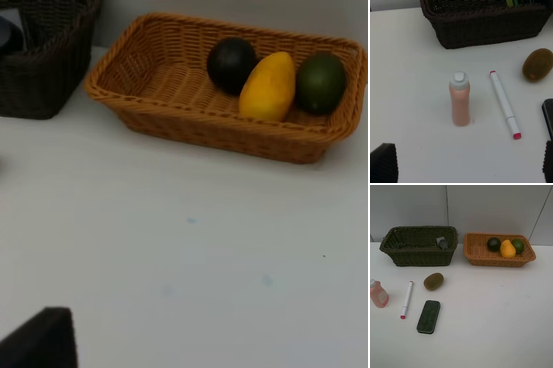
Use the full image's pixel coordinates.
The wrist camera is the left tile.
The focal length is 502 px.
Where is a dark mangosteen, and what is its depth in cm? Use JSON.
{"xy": [232, 64], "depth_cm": 59.9}
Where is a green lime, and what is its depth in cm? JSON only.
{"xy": [321, 81], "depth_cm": 57.5}
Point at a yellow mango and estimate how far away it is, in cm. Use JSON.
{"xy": [268, 86], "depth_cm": 55.3}
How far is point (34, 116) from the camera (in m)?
0.59
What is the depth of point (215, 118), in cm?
51.0
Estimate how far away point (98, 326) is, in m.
0.41
